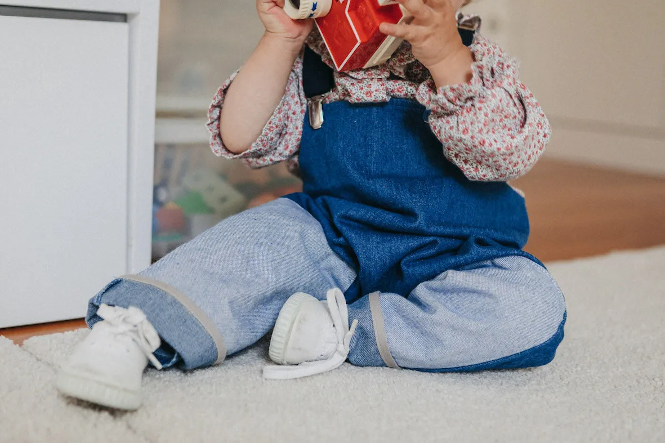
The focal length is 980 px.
Does the white baby shoe at 111,359 fit in 0.1 metres of space side to side? (Y/N) Y
Sanity check: how long is the rolled pant cuff at 164,319 really? I'd put the rolled pant cuff at 164,319 at 0.135 metres.
